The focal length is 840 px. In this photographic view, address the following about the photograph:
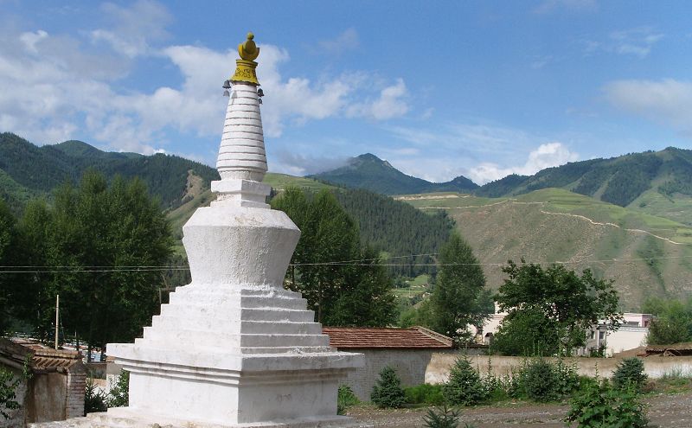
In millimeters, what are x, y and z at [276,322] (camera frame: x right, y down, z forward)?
(-760, 1190, 9195)

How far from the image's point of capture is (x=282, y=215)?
987cm

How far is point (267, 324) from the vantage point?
912cm

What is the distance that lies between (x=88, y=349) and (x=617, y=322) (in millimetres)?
27842

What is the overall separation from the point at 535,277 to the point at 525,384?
38.9ft

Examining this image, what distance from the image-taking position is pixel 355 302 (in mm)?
49125

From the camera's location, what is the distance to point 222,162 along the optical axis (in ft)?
32.4

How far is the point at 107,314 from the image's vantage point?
4419 cm

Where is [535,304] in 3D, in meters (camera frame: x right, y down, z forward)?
(8.93, 4.29, 39.78)

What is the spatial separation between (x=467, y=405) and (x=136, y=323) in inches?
863

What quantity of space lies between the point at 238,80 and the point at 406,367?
2666 centimetres

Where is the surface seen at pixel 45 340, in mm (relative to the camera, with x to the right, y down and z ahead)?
(-15334, 6443, 42969)

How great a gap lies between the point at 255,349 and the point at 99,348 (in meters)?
39.8

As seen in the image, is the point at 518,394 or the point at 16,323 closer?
the point at 518,394

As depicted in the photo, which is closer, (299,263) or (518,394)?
(518,394)

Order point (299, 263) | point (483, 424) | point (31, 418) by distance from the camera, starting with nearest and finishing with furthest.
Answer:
point (31, 418)
point (483, 424)
point (299, 263)

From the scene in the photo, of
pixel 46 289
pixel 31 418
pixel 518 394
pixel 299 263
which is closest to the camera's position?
pixel 31 418

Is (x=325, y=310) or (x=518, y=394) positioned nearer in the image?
(x=518, y=394)

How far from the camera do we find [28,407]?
19.0 metres

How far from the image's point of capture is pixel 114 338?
4422 cm

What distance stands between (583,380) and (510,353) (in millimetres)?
9494

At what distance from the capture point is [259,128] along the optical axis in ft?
32.7

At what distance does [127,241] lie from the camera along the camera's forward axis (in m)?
44.6
